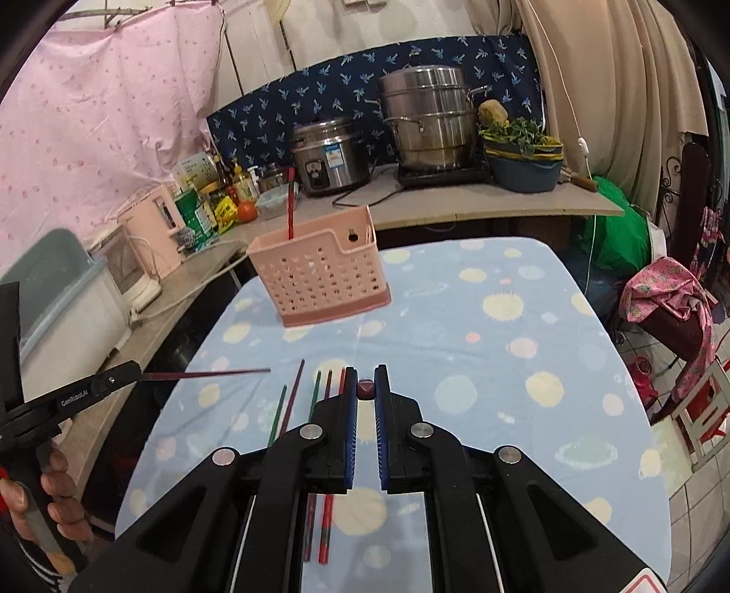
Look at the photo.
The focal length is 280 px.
Identify whichever of the pink perforated utensil basket at <321, 281> and the table at <501, 364> lies farther from the camera. the pink perforated utensil basket
depth of the steel steamer pot at <429, 123>
Answer in metres. ~0.632 m
farther from camera: the rice cooker at <326, 157> or the point at <322, 469>? the rice cooker at <326, 157>
Report the depth value at the point at <245, 227>. Answer in metres. ~0.889 m
Range to the point at <197, 165>, in metres? ~0.980 m
Checking: how far is the point at <497, 386> from my camera right now, in metres? ~0.280 m
The point at <312, 444>: more than 0.1 m from the lens or not? (Y/N) N
